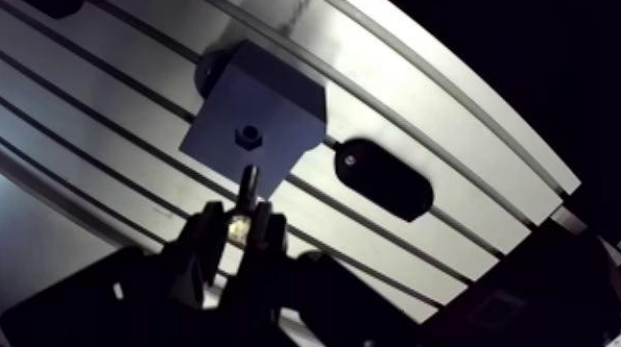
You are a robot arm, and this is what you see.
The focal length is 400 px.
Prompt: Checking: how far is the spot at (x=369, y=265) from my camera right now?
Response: It's about 41.4 cm away.

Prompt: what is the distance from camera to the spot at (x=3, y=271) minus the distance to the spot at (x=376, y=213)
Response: Estimated 6.4 cm.

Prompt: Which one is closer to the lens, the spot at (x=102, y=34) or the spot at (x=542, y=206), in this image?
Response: Pretty sure it's the spot at (x=102, y=34).

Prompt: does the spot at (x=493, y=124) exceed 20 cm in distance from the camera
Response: Yes.

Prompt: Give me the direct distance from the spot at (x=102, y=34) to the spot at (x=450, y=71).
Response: I get 29.2 cm.

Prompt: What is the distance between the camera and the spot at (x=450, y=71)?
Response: About 30.4 cm.

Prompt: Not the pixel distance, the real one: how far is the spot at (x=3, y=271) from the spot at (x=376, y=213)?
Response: They're about 52.3 cm apart.

